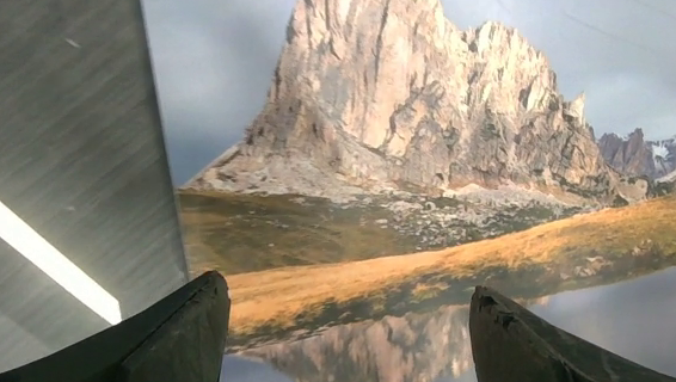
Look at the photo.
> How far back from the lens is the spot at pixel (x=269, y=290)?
About 206 millimetres.
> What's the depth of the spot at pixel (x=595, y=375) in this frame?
About 76 millimetres.
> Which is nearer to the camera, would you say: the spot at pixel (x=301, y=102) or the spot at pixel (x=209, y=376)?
The spot at pixel (x=209, y=376).
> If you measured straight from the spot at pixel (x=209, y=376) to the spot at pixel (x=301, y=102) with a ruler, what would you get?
About 100 millimetres.
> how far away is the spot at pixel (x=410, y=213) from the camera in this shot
About 214 millimetres.
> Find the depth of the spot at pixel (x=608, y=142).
About 229 millimetres.
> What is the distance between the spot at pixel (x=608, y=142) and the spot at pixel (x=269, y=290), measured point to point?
About 164 millimetres.
